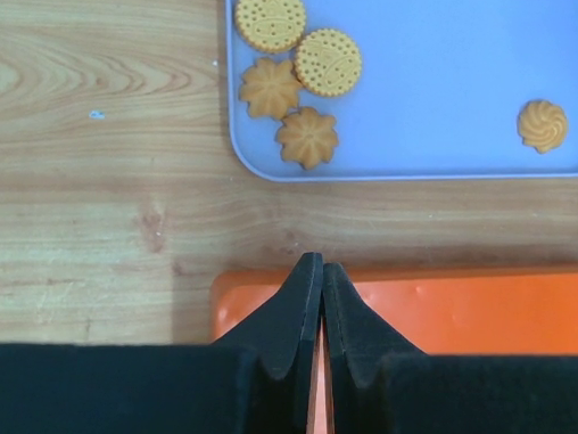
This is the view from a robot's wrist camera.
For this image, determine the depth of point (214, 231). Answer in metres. It's roughly 0.334 metres from the lens.
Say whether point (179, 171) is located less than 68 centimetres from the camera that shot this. Yes.
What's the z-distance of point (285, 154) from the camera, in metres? That's 0.339 metres.
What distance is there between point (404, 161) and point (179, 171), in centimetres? ~16.1 centimetres
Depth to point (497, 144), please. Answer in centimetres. Roughly 37.5 centimetres.
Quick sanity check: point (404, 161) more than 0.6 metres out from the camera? No.
